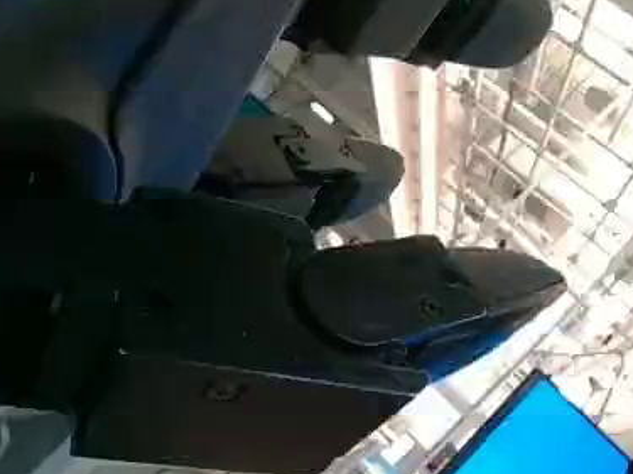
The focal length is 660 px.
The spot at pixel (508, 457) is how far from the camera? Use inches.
Maybe 44.3 inches.
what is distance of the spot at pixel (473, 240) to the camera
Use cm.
Looks like 488.1 centimetres.
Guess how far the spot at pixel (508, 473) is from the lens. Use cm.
Around 112.1 centimetres.
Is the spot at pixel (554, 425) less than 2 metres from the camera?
Yes
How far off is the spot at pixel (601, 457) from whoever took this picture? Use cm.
115.0 centimetres.
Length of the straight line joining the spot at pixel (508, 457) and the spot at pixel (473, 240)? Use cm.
That's roughly 386.0 centimetres.
